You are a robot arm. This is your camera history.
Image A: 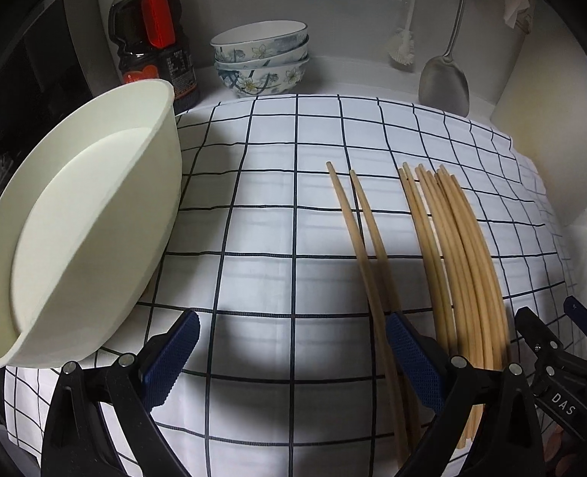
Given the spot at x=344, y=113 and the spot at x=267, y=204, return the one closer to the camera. spot at x=267, y=204
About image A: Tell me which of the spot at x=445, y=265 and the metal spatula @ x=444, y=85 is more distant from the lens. metal spatula @ x=444, y=85
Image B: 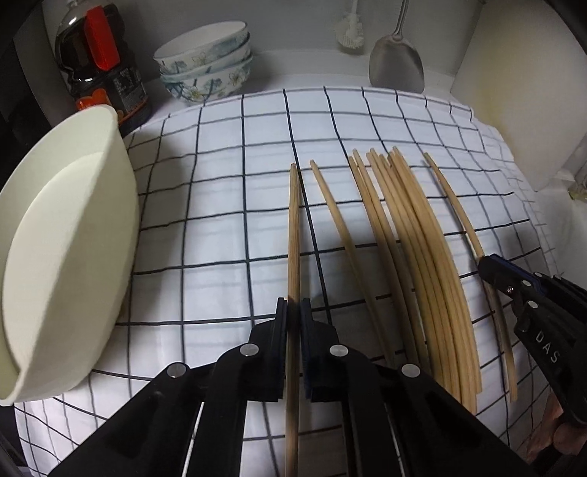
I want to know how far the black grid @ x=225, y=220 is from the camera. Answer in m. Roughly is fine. 0.17
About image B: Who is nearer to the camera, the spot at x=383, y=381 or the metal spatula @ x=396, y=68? spot at x=383, y=381
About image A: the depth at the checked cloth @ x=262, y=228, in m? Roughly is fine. 0.16
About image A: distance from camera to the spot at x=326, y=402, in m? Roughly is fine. 0.10
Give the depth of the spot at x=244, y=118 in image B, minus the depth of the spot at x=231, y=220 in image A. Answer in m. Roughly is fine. 0.05
